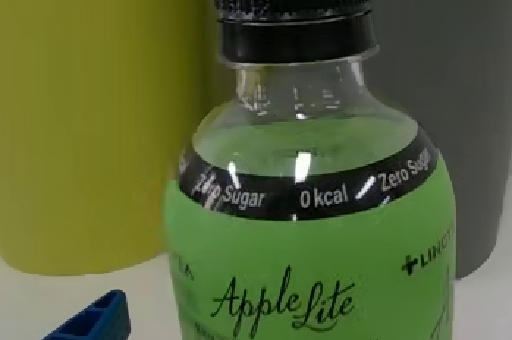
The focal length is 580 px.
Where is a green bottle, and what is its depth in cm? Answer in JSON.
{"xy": [313, 252], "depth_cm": 9.9}
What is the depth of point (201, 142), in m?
0.113
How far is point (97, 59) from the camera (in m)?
0.319
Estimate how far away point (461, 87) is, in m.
0.290
